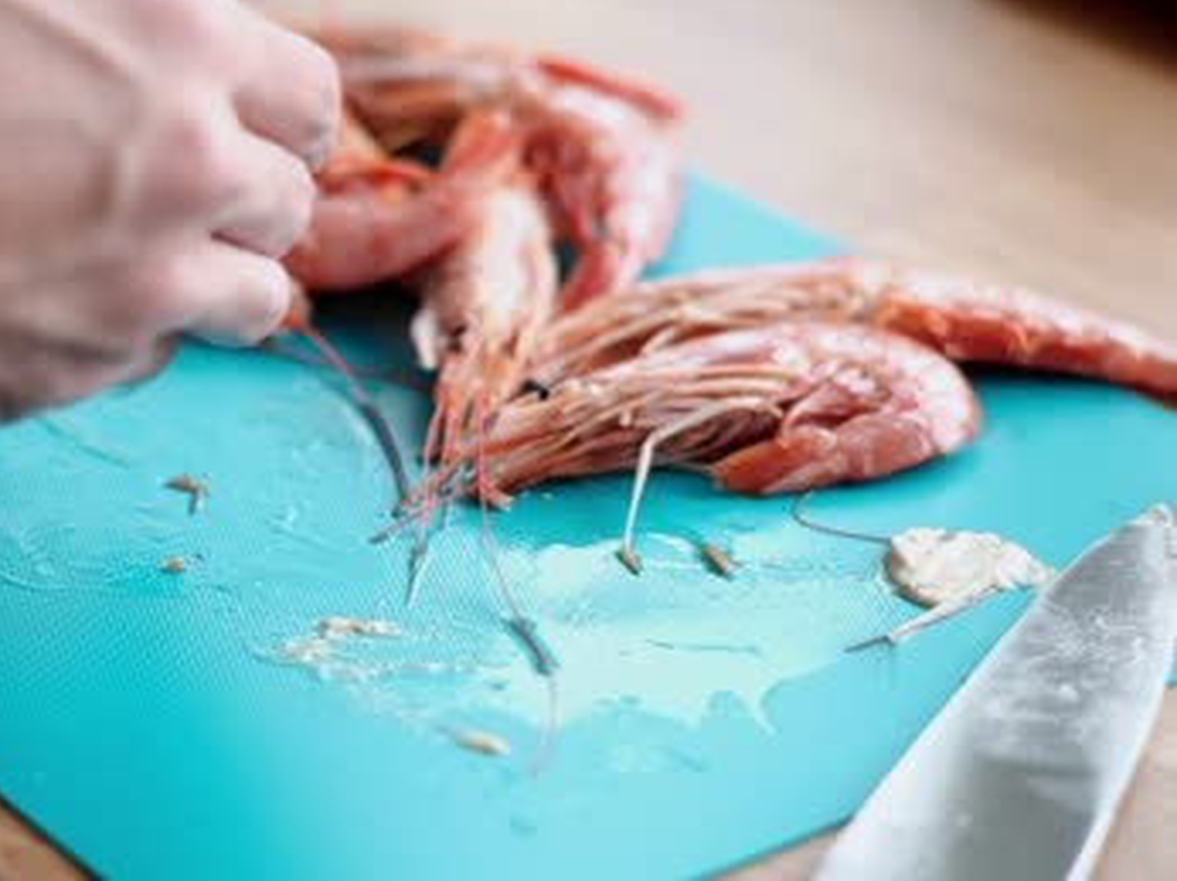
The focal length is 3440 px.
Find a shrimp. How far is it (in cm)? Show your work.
Position in the image: (743, 413)
Edge pixels: (481, 443), (971, 392)
Size in the image = √((971 - 481)² + (443 - 392)²) = 493 px
Actual size ≈ 10.5 cm
Depth = focal length · actual size / size in the image = 3440 · 10.5 / 493 = 73.3 cm
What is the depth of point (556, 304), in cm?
79.4
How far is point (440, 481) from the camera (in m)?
0.71
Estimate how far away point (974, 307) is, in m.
0.77
